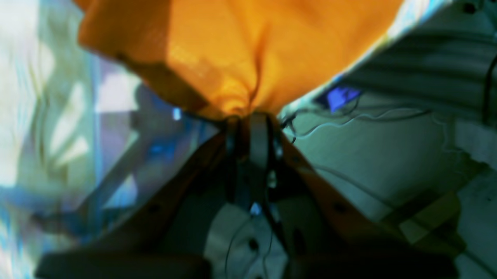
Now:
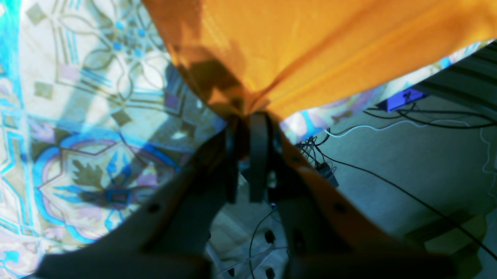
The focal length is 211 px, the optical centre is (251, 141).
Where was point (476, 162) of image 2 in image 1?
[433, 144]
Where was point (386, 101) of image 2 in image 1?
[328, 102]
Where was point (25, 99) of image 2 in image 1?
out of view
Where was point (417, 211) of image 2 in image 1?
[389, 197]
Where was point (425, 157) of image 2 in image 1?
[388, 145]
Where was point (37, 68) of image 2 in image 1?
out of view
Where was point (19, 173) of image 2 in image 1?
out of view
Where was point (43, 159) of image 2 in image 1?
out of view
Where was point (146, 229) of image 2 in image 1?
on the gripper
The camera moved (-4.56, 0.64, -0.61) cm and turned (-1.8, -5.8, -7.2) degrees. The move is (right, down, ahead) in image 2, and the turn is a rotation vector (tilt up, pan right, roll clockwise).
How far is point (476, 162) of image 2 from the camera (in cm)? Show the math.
Same point in image 1: (433, 144)
Lens distortion: small
Without the rotation = (433, 144) rotated by (1.8, 5.8, 7.2) degrees = (472, 164)
Shift in x = 472 − 476 = -4 px, too small to triangulate
Depth by eye ≈ 125.2 cm
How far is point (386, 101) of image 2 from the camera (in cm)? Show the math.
Same point in image 1: (328, 102)
Lens distortion: small
Without the rotation = (328, 102) rotated by (1.8, 5.8, 7.2) degrees = (359, 105)
Shift in x = 359 − 386 = -27 px
Pixels from centre = 359 − 251 = 108 px
Depth = (focal length × move right − pixels from centre × move ahead) / shift = (211 × (-4.56) − 108 × (-0.61)) / (-27) = (-962.16 − (-65.88)) / (-27) = -896.28 / (-27) = 33.2 cm
